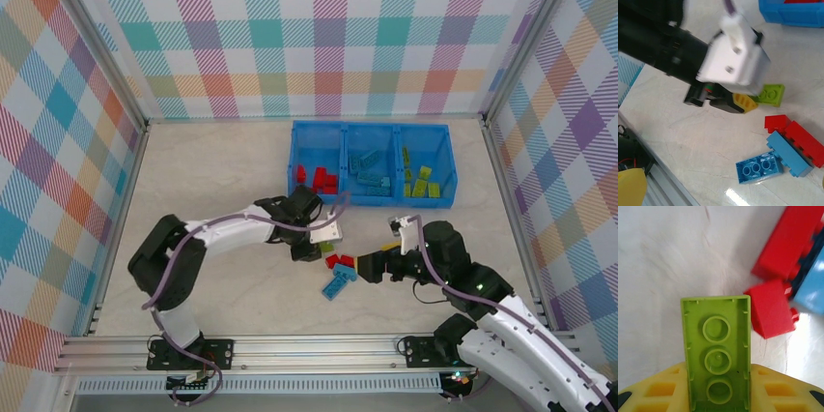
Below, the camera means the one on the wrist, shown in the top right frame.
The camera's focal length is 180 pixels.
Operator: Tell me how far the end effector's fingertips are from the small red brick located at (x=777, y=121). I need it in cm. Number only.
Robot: 17.5
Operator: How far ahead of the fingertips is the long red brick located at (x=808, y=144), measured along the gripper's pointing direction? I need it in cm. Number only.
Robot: 11.1
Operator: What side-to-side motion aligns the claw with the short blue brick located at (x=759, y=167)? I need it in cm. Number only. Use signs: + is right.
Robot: +3.8
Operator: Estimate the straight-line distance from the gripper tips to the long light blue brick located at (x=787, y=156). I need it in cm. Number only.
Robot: 15.5
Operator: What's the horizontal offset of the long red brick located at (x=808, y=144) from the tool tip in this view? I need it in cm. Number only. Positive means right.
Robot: +9.4
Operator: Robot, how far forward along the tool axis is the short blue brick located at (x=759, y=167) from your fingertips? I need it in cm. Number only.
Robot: 12.1
